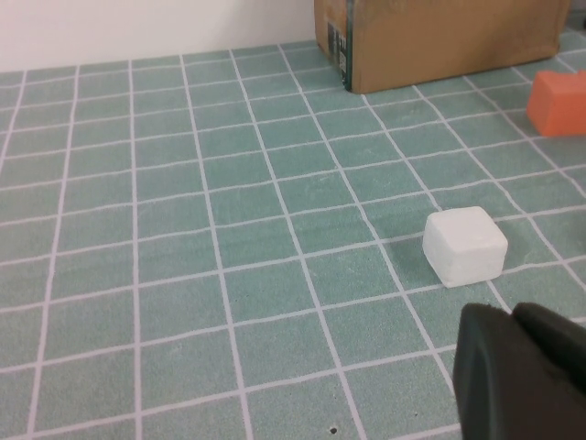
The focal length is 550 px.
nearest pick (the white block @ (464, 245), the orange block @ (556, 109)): The white block
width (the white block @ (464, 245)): 4.6 cm
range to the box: 46.2 cm
